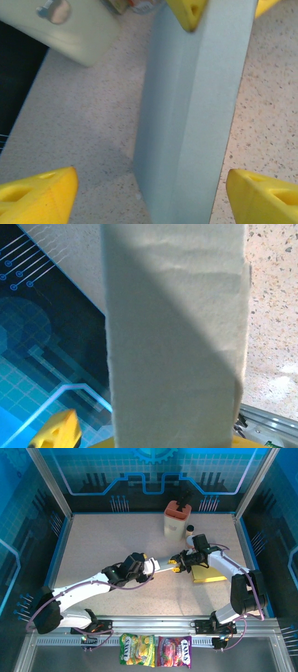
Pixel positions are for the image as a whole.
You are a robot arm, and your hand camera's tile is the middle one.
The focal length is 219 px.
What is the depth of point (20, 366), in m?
0.652
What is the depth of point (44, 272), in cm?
66.6
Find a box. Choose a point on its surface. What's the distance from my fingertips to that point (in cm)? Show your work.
Where the fingertips would meet: pixel (176, 441), depth ≈ 9.3 cm
Box: pixel (173, 346), depth ≈ 5.3 cm
Forward = object depth - fingertip depth = 5.3 - 9.3 = -4.0 cm
Right of the fingertips ≈ -0.2 cm
Down from the fingertips ≈ -3.8 cm
Straight-line distance = √(forward² + right² + down²) = √((-4.0)² + (-0.2)² + (-3.8)²) = 5.5 cm
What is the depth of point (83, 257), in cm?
41.2
